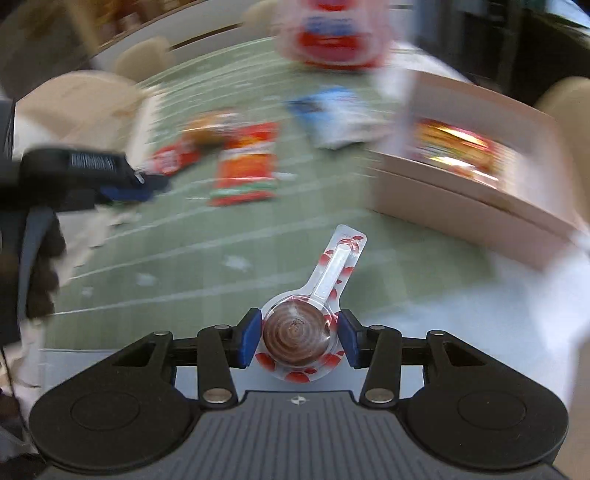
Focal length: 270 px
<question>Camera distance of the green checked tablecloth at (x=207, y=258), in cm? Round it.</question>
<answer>25</answer>
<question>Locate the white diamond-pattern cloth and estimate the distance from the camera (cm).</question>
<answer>White diamond-pattern cloth not found</answer>
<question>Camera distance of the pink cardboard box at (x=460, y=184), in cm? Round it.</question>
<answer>17</answer>
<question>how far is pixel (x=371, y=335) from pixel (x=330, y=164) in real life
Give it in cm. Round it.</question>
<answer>23</answer>
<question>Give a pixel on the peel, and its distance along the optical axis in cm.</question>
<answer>Not found</answer>
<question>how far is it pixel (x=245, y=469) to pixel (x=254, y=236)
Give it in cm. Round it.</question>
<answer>22</answer>
